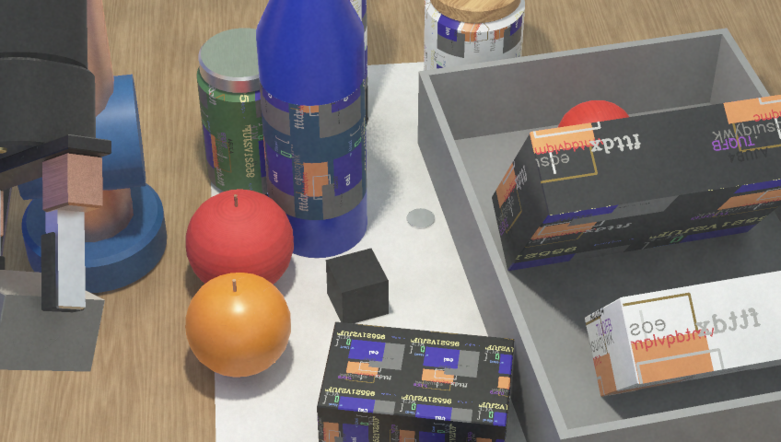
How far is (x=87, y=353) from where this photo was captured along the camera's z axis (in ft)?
2.15

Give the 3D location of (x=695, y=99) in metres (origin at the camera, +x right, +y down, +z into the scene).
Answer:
(0.258, -0.102, 1.319)

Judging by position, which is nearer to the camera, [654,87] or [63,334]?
[63,334]

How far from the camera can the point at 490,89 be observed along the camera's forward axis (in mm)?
1261

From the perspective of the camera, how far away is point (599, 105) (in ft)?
3.99

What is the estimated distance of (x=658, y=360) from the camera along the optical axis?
100.3 centimetres

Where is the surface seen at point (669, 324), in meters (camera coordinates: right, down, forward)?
(0.180, 0.067, 1.009)

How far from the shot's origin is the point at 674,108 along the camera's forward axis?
1319 millimetres

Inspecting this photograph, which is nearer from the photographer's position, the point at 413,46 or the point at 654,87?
the point at 654,87

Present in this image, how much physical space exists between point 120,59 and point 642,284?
513mm

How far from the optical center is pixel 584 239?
1.13m

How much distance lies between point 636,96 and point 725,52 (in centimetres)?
8.1

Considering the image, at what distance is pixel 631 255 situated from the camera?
1191 mm

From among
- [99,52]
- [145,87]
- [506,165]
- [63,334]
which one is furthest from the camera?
[145,87]

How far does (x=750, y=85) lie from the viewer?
123.5 cm

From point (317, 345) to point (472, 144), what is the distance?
251mm

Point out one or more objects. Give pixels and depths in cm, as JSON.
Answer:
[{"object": "block", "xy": [357, 286], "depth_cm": 112.2}, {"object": "box", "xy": [413, 386], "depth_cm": 101.9}]

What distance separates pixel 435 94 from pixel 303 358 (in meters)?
0.24
